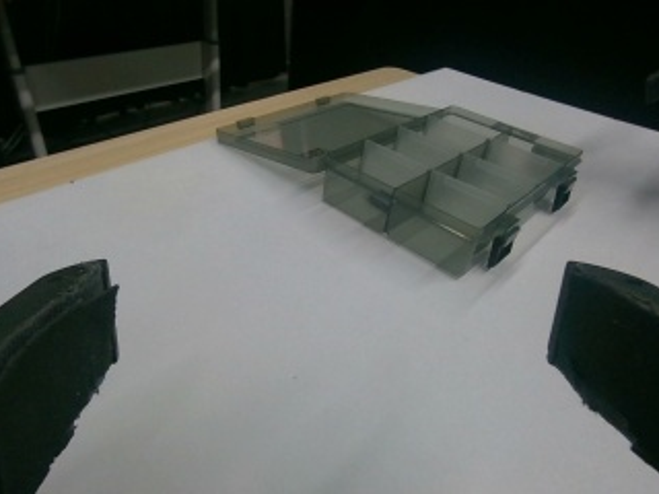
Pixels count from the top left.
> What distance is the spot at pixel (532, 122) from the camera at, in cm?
56.8
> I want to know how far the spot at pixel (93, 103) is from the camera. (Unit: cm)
186.5
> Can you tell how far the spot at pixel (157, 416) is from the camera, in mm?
202
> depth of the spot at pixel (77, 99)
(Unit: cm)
151.0
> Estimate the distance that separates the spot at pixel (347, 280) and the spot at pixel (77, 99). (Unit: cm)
161.2
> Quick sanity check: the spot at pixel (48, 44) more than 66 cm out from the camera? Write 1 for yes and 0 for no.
1
